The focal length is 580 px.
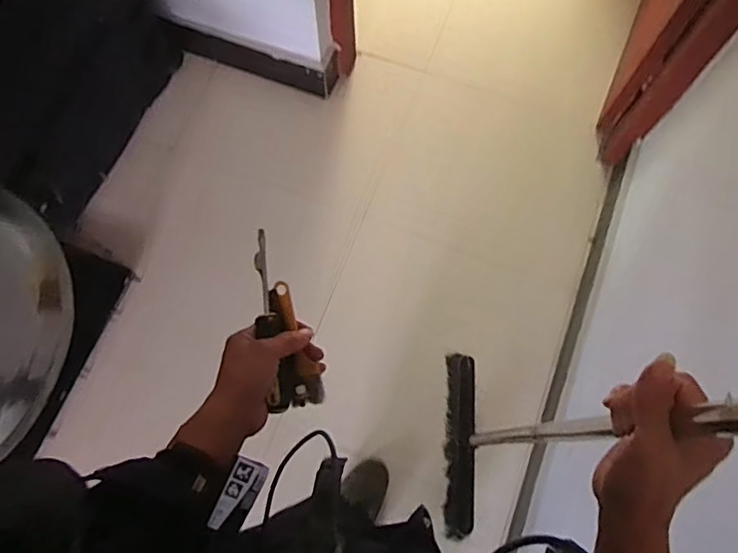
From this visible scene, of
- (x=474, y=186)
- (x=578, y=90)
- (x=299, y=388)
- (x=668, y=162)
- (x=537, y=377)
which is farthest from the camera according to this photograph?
(x=578, y=90)

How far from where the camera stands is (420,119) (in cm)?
158.9

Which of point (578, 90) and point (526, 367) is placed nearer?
point (526, 367)

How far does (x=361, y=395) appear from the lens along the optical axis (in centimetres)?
140.7

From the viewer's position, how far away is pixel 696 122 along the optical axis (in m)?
1.123

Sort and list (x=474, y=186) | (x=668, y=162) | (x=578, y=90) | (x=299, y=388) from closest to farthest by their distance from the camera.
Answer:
(x=299, y=388)
(x=668, y=162)
(x=474, y=186)
(x=578, y=90)

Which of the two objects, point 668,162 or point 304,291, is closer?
point 668,162

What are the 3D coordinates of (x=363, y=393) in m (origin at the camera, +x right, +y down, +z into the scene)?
(-0.013, 0.284, 1.409)

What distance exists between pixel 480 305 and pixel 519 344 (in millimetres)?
135

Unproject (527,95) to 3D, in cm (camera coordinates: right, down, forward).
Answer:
(46.1, -52.7, 168.3)

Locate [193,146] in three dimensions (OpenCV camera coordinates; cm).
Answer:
(-47.2, -35.1, 155.5)

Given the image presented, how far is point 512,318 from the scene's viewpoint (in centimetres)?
143.8

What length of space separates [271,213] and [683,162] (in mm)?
965

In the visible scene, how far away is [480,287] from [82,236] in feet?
3.352

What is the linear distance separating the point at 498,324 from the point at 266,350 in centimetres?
97.0

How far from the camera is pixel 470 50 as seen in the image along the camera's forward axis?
175.9cm

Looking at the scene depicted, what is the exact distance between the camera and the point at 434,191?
153.5 cm

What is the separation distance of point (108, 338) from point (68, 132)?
488 mm

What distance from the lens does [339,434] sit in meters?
1.368

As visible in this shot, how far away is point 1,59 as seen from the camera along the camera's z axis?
124.5 cm

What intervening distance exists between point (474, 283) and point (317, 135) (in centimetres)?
58.0

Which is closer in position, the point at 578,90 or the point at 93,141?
the point at 93,141

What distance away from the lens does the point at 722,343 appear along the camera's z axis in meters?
0.750
